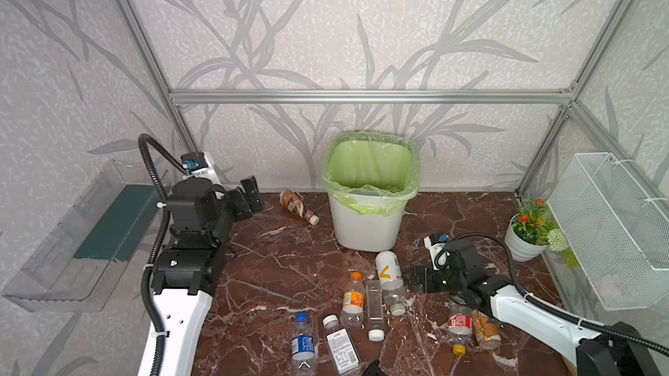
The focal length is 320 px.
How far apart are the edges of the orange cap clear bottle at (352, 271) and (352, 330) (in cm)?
17.3
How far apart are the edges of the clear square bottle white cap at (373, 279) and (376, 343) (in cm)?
17.5
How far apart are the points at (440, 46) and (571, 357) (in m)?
0.795
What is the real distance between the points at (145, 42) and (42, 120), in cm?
37.0
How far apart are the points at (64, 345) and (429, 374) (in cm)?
80.0
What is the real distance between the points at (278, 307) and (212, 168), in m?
0.499
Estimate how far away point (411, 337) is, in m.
0.882
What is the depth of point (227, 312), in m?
0.932
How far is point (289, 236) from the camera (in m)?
1.104
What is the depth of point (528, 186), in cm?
123.6
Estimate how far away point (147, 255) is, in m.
0.904
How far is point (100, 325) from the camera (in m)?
0.737
